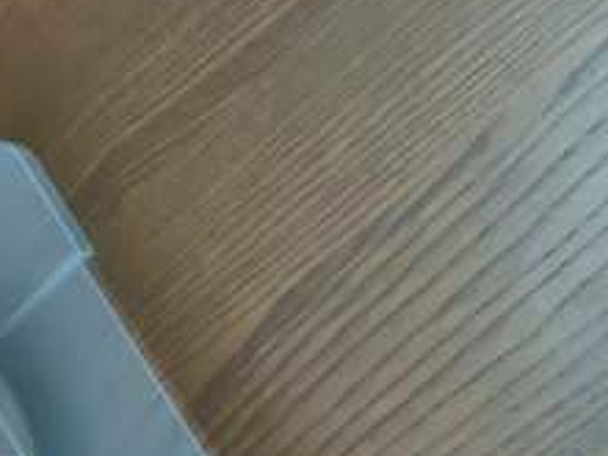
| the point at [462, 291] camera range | 34.6 cm |
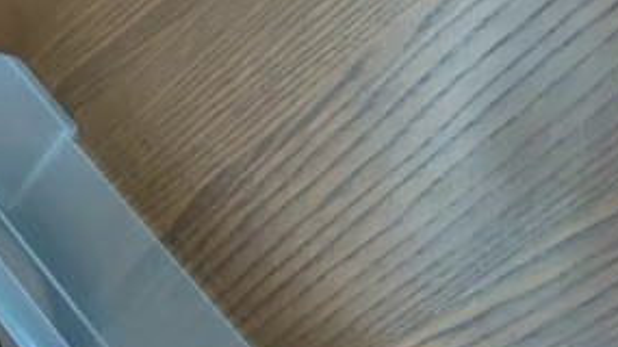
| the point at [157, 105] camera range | 38.4 cm |
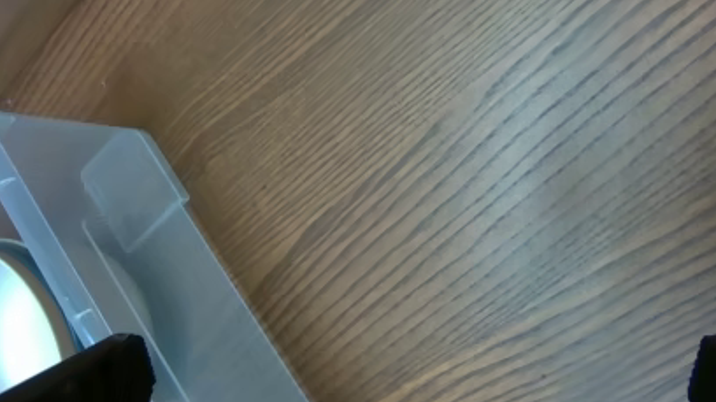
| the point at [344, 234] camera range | 37.4 cm |
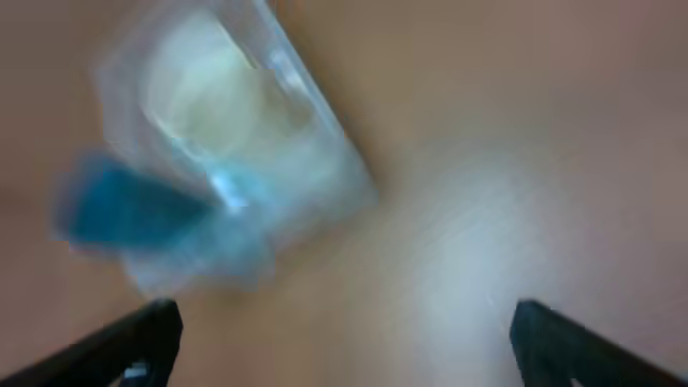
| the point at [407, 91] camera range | 41.4 cm |
